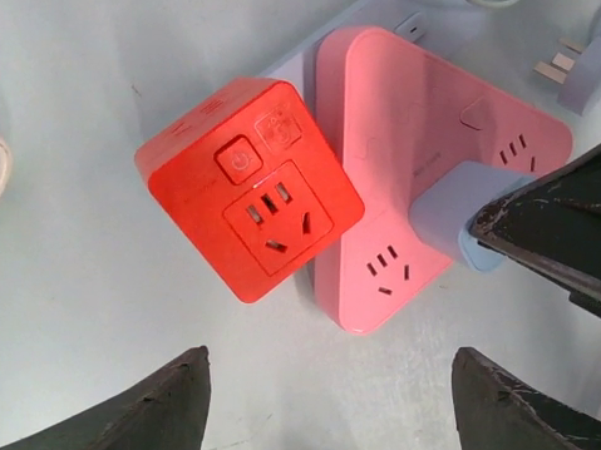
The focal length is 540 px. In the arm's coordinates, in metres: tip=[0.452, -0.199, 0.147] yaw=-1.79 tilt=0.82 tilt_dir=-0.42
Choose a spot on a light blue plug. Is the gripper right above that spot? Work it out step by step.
Light blue plug: at (474, 183)
Going straight down, the gripper lands at: (280, 309)
Offset right in the picture: about 0.078 m
Offset up in the picture: about 0.059 m
Picture right, in the arm's axes = (cos(yaw), sin(yaw)) = (cos(-1.79), sin(-1.79)) = (-0.217, -0.976)
Picture up, in the arm's axes = (-sin(yaw), cos(yaw)) = (0.976, -0.217)
Move = offset right * picture right + offset up * picture up = 0.078 * (-0.217, -0.976) + 0.059 * (0.976, -0.217) = (0.041, -0.089) m
Goal = tip + move = (0.452, -0.199) + (0.041, -0.089) = (0.493, -0.288) m
Distance to move = sqrt(0.041^2 + (-0.089)^2) = 0.098 m
Lined up (within 0.02 m)? 0.098 >= 0.02, so no
